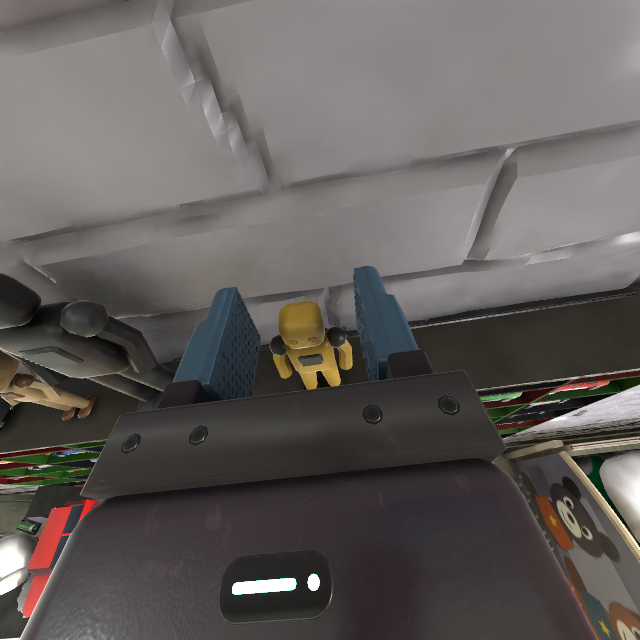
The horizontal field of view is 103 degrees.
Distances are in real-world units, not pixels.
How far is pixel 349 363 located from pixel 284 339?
5.2 centimetres

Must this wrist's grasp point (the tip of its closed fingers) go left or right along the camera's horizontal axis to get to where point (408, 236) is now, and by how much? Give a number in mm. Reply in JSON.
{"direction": "right", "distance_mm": 60}

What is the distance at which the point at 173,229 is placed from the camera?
13.6 cm

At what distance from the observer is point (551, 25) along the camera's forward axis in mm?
85

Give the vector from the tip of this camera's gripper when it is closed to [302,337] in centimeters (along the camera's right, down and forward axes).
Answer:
(0.1, 1.5, -0.6)

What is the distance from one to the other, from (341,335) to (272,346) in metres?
0.040

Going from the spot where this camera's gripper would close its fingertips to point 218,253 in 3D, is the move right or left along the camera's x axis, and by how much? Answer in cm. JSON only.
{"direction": "left", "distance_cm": 4.9}

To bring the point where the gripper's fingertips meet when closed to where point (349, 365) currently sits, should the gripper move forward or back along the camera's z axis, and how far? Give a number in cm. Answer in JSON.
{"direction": "forward", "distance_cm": 3.2}

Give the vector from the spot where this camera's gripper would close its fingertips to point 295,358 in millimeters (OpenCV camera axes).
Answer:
(-5, 29, 17)

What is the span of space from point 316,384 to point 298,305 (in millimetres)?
93

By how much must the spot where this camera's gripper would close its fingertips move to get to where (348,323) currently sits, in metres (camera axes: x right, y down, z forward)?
(0.035, 0.010, 0.097)

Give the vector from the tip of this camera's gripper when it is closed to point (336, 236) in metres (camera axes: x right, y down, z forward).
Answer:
(0.019, -0.040, 0.013)

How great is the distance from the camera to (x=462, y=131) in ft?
0.358

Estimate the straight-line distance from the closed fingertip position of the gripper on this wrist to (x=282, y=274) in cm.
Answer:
4.2

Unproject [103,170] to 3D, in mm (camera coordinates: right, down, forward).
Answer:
(-93, -64, 110)

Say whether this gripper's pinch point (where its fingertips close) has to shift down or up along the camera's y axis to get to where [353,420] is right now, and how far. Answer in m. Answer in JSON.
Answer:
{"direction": "down", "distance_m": 0.031}

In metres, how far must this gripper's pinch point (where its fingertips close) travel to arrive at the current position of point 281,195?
0.057

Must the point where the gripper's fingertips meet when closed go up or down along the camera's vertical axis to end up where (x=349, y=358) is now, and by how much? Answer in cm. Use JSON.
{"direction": "down", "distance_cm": 3.1}

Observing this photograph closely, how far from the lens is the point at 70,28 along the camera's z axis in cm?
7.9

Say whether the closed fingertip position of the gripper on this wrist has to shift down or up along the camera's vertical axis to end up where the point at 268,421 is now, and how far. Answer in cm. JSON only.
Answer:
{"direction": "down", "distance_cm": 3.2}
